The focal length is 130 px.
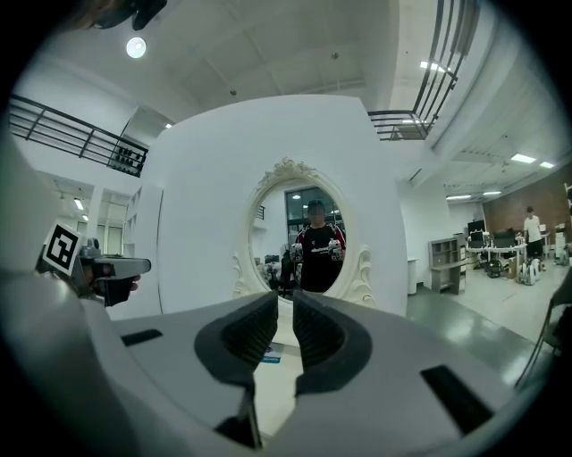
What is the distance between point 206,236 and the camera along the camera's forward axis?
2.631 ft

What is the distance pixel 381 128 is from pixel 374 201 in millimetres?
2834

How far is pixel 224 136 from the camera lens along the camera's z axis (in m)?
0.887

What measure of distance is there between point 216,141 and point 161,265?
131.3 cm

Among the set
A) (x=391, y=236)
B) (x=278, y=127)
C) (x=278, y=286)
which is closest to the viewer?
(x=391, y=236)

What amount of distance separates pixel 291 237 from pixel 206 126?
1434mm

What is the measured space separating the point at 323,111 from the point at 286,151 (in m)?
0.343

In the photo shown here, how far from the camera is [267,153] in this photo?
2.279 ft

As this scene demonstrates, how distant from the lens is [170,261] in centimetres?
99.7

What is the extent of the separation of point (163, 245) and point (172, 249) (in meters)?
0.233

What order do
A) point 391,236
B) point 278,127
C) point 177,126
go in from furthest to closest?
point 177,126, point 278,127, point 391,236

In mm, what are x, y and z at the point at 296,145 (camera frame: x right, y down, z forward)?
(62, -421, 637)

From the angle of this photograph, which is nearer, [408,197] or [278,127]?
[278,127]

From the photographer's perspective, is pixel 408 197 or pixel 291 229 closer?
pixel 291 229

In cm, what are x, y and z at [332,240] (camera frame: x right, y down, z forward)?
(20.2, 5.8, 54.1)

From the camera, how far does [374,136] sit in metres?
0.512

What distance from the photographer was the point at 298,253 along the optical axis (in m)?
0.599

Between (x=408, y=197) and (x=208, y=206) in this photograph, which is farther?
(x=408, y=197)

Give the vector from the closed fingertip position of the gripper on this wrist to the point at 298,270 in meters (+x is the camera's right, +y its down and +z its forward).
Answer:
(0.069, 0.147, 0.485)

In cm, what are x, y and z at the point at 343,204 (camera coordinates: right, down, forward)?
(23.6, -8.8, 50.7)

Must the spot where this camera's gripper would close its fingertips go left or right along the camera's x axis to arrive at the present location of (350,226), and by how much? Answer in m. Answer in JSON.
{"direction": "right", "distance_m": 0.265}

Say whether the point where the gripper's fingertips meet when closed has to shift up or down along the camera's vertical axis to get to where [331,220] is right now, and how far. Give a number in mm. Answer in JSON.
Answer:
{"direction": "up", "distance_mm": 81}

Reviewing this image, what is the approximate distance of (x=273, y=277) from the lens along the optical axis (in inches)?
24.69

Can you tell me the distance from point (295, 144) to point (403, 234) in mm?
654

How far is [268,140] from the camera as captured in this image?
0.708 m

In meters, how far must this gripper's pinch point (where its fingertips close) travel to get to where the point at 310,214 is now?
0.509

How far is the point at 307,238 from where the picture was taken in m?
0.588
